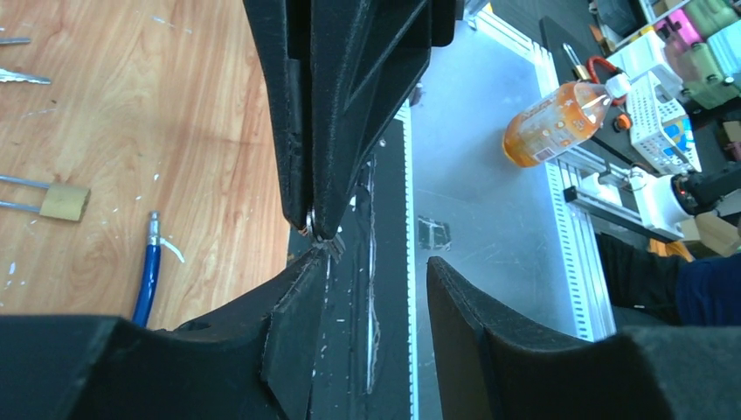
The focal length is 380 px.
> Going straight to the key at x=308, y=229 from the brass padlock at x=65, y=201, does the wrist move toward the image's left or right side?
Right
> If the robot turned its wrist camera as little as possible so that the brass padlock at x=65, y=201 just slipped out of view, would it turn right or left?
Right
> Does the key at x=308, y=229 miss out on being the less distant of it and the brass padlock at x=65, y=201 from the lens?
No
